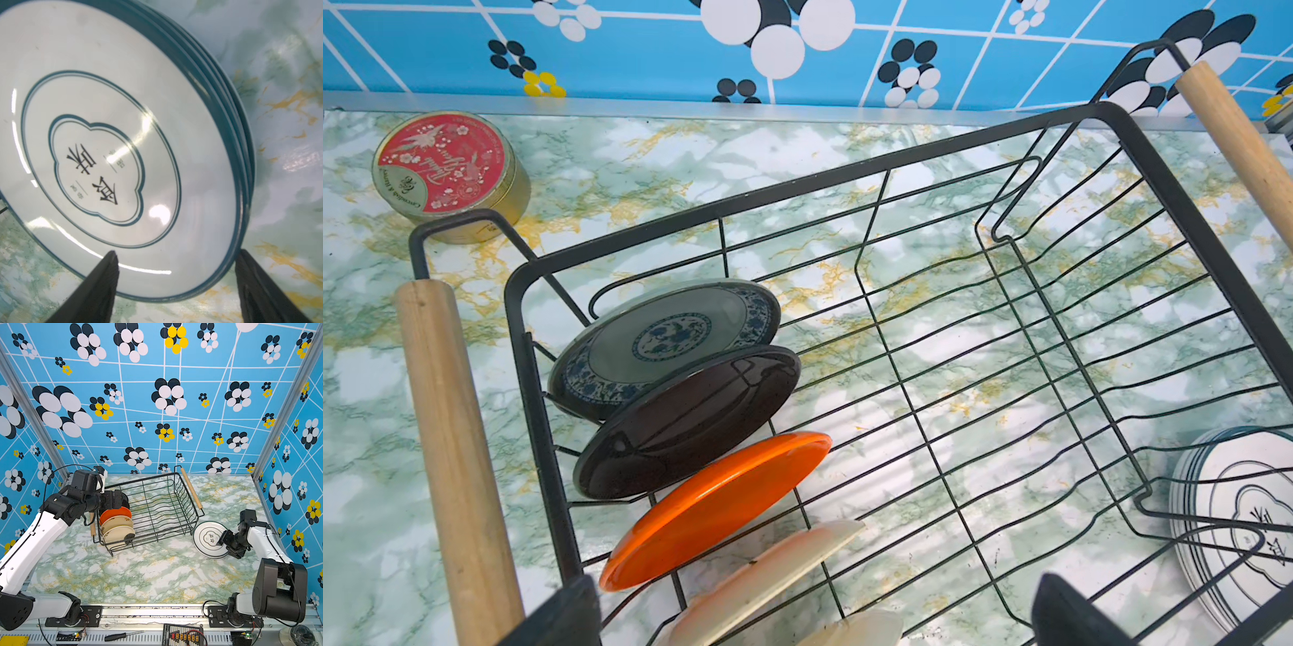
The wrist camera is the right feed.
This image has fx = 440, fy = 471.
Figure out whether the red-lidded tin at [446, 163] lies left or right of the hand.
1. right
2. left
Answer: 2
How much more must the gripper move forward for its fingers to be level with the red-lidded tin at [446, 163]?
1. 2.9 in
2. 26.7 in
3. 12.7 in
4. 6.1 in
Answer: 3
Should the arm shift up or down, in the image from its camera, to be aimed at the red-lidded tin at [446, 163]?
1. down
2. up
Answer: 2
